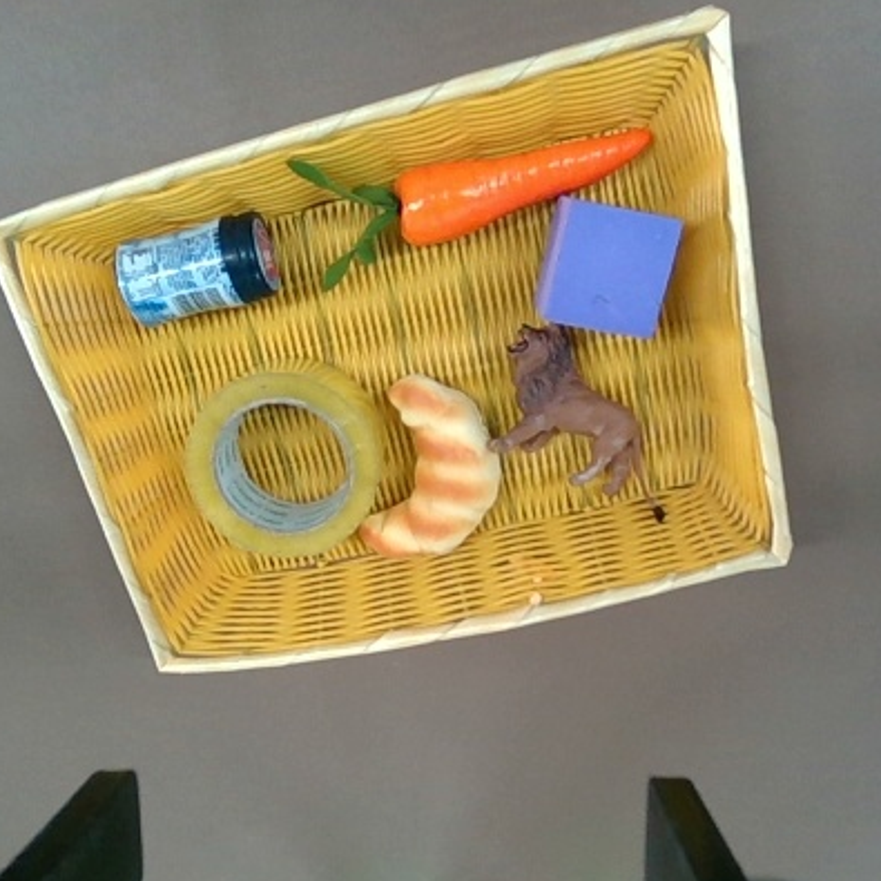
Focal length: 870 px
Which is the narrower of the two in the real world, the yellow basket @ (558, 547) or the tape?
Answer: tape
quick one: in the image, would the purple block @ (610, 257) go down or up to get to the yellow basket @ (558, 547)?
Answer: down
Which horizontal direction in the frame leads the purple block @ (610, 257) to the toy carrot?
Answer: left
